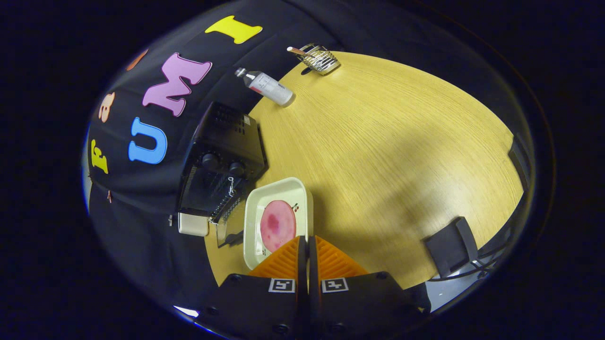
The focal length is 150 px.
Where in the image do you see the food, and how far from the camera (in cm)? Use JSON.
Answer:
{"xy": [278, 225], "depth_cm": 19.0}

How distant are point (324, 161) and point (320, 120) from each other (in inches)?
4.30

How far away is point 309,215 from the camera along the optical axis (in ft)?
0.511

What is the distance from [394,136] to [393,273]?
21.2cm

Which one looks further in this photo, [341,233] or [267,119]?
[267,119]

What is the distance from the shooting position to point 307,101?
1.171 feet

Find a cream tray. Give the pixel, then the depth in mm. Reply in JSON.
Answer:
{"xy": [253, 222], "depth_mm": 225}

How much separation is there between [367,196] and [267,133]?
1.208 feet

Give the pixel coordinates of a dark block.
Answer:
[451,245]

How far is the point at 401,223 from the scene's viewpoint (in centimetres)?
15.3

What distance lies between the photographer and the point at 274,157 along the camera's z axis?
1.246ft

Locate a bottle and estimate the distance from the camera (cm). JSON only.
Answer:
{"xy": [265, 87], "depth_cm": 32.9}

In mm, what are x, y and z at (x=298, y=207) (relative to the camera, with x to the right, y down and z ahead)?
(-10, 42, 180)

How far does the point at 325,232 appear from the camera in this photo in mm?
221

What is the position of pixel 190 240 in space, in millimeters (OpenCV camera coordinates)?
(-703, 447, 657)

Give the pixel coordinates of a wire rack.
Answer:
(318,58)

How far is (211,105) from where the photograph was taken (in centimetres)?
33.4

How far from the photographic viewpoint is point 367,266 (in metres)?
0.160

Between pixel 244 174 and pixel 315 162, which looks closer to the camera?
pixel 315 162

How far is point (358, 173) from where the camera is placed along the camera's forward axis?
214mm

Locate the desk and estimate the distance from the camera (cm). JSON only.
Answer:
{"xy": [401, 156], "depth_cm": 17.5}

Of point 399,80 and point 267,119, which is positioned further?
point 267,119

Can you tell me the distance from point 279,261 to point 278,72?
80.2 cm
